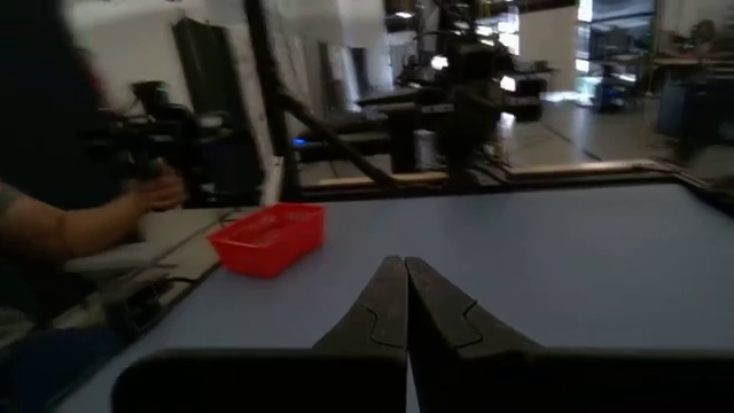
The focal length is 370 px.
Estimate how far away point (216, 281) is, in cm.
51.8
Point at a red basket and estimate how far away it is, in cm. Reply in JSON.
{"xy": [291, 233], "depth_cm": 52.4}
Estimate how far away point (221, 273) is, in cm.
53.9
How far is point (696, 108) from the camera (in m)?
3.458
